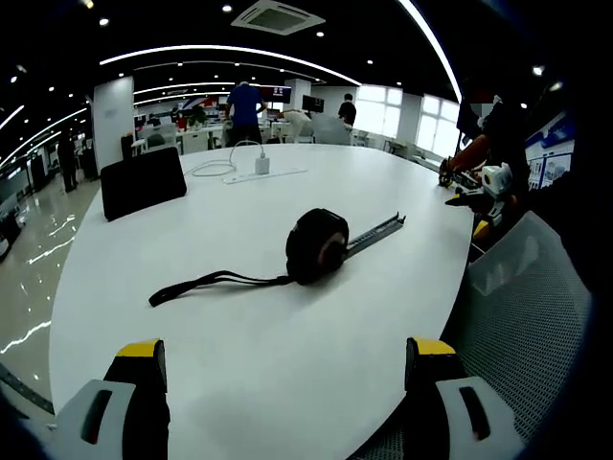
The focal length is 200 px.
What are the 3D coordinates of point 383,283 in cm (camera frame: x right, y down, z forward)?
(12.7, 5.6, 26.7)

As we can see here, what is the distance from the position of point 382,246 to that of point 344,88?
735.3 centimetres

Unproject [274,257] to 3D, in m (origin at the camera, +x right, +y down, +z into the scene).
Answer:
(-0.029, 0.020, 0.295)

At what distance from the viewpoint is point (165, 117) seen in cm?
414.8

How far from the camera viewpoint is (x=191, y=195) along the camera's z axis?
1.483 feet

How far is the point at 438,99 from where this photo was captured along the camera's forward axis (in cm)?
332.1

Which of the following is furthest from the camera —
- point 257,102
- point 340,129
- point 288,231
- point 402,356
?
point 257,102

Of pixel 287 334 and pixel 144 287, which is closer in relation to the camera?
pixel 287 334

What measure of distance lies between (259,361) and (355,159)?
3.621 ft

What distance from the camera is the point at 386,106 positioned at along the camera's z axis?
180.56 inches

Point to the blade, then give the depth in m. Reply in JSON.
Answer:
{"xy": [375, 233], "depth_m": 0.357}

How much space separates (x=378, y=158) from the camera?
4.021 ft

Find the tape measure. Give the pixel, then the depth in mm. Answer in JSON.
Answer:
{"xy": [318, 245], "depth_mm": 224}

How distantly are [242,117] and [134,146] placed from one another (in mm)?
1815

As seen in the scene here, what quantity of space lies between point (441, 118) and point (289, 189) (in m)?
5.79

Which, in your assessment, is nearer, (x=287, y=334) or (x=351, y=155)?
(x=287, y=334)

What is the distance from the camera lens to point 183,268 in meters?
0.26

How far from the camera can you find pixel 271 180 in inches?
22.55

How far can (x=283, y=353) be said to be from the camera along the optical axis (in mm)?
178
